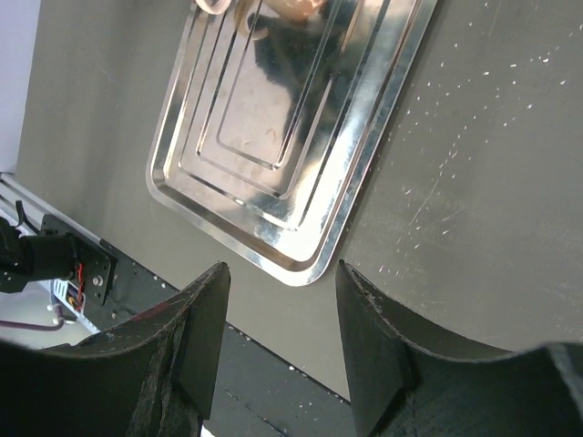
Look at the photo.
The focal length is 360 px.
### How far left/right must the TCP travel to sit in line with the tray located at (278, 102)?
left: 0.8 cm

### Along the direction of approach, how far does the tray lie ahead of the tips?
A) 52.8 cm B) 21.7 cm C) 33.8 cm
B)

